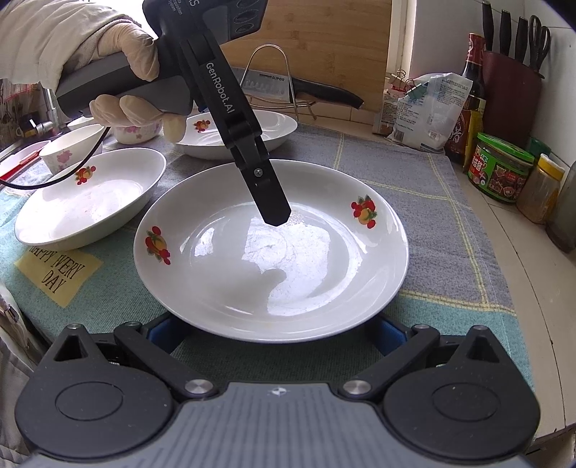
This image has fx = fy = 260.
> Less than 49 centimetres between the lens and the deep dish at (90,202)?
yes
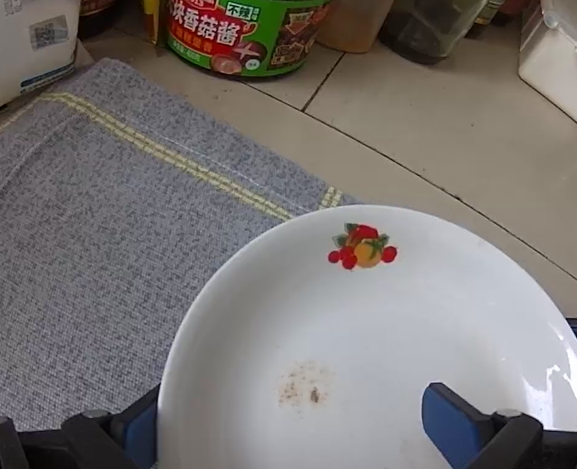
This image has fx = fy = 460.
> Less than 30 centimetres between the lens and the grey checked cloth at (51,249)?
yes
